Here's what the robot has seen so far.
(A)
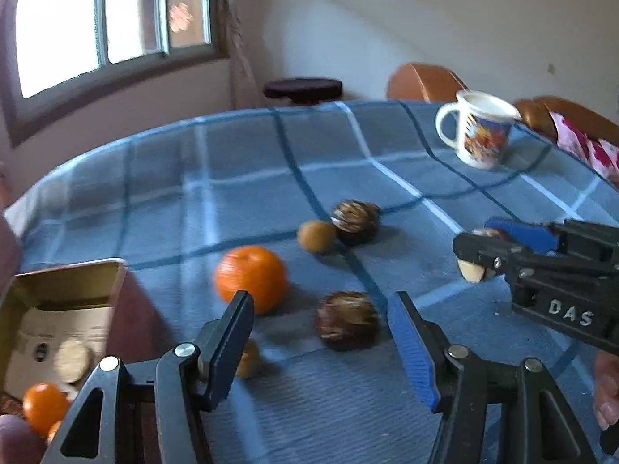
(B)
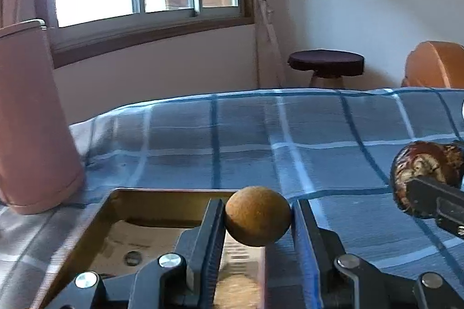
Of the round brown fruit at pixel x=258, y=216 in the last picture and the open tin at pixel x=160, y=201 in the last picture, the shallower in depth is the round brown fruit.
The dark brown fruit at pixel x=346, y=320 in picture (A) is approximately 3.6 cm in width.
